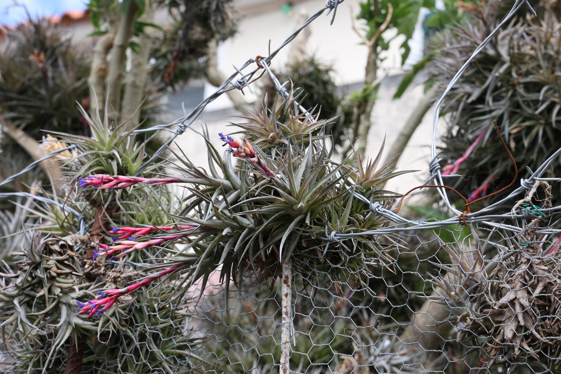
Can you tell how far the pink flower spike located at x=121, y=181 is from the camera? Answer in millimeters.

Approximately 670 millimetres

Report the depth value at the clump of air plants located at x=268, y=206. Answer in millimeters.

Approximately 622 millimetres

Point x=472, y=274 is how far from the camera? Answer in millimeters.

Approximately 632 millimetres

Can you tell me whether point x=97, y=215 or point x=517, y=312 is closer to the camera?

Point x=517, y=312

